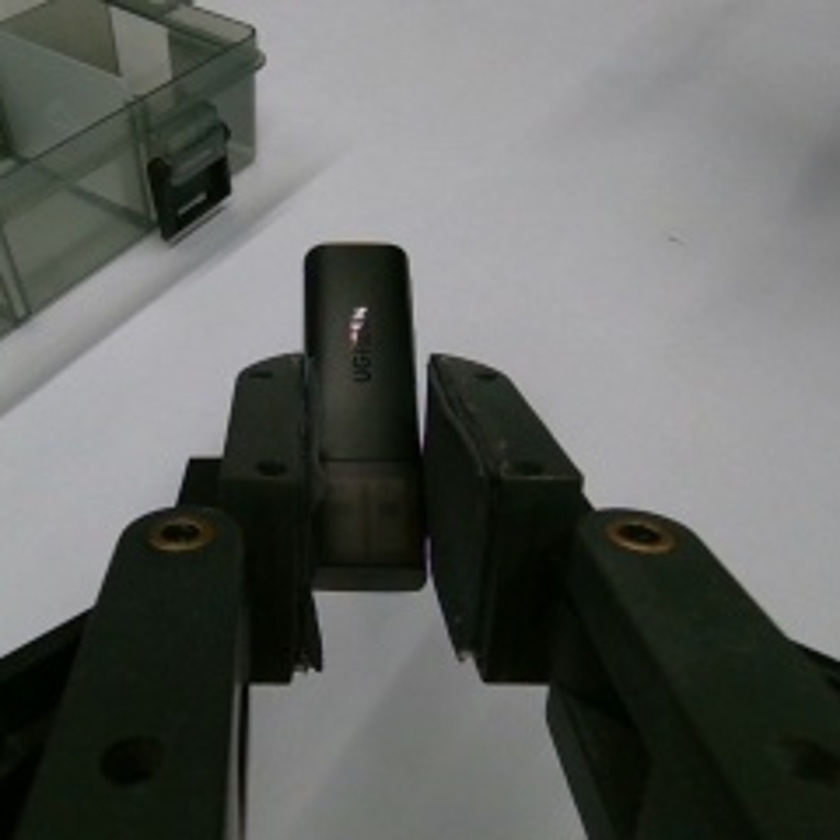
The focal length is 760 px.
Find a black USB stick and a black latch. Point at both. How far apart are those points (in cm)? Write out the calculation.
Black USB stick: pixel (358, 302), depth ≈ 11.1 cm
Black latch: pixel (187, 169), depth ≈ 20.2 cm
Gap across the image ≈ 6.4 cm
Depth gap = 20.2 - 11.1 = 9.1 cm
Total distance = √(gap across the image² + depth gap²) = √(6.4² + 9.1²) = 11.1 cm
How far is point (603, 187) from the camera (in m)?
0.24
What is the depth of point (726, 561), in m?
0.16
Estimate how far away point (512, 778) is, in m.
0.13
